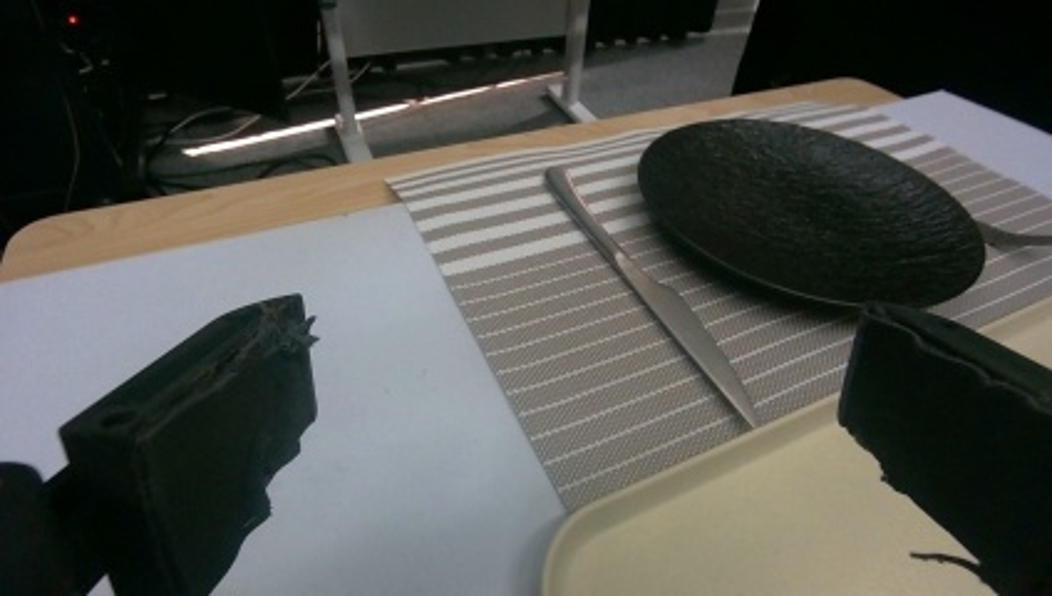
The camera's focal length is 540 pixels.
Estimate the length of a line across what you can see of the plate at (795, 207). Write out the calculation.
Actual size ≈ 20.5 cm
Edge pixels: (638, 170), (984, 257)
Size in the image = sqrt((984 - 638)^2 + (257 - 170)^2) = 357 px
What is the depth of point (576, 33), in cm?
169.4
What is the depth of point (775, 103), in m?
0.55
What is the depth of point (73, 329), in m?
0.27
